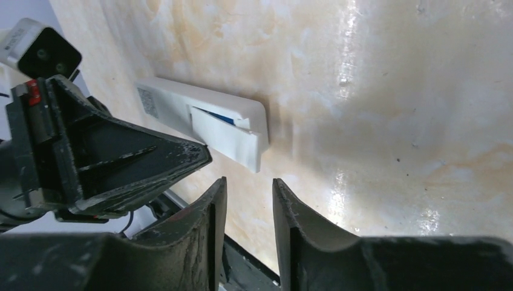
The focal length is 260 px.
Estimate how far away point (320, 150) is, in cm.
14.5
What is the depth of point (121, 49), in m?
0.28
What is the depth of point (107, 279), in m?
0.04
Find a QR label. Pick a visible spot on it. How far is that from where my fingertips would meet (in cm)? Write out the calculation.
Where the fingertips would meet: at (249, 183), depth: about 14.9 cm
QR label: at (144, 94), depth: about 23.2 cm
Ahead = object depth - fingertip depth = 23.2 - 14.9 = 8.3 cm
Right of the fingertips: about -9.6 cm
Down from the fingertips: about -6.8 cm
Distance = sqrt(ahead^2 + right^2 + down^2) = sqrt(8.3^2 + (-9.6)^2 + (-6.8)^2) = 14.4 cm
